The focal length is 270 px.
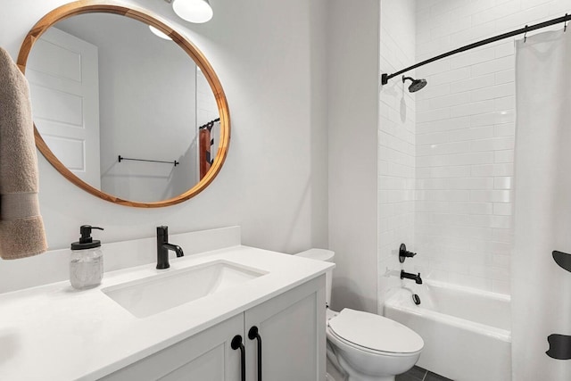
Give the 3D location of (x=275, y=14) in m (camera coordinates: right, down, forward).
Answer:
(-0.06, -1.05, 1.62)

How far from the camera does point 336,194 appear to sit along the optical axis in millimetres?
2027

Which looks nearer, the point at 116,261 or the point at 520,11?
the point at 116,261

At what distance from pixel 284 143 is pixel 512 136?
1783 mm

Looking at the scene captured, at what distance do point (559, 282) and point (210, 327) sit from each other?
1.67 meters

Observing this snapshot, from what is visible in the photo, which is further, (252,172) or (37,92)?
(252,172)

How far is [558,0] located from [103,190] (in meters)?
3.03

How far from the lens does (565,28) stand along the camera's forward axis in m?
1.30

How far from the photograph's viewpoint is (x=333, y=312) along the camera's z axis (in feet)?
5.21

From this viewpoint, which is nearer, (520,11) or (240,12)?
(240,12)

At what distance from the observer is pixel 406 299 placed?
2.08 meters

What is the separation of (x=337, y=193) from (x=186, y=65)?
51.3 inches

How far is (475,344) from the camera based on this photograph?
1576 millimetres

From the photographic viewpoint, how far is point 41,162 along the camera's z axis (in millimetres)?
819

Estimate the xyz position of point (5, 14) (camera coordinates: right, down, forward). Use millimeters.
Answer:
(-785, -494, 759)

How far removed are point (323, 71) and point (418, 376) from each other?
2.16 meters

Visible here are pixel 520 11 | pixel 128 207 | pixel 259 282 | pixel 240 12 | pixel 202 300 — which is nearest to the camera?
pixel 202 300

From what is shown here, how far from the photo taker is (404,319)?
181 centimetres

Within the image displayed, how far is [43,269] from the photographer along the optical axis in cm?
80

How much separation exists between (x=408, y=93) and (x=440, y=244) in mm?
1333

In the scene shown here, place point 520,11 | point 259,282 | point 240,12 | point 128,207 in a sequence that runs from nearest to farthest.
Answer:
point 259,282 → point 128,207 → point 240,12 → point 520,11

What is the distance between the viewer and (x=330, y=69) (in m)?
2.05

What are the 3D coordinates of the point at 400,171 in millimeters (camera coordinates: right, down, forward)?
(923, -151, 2176)
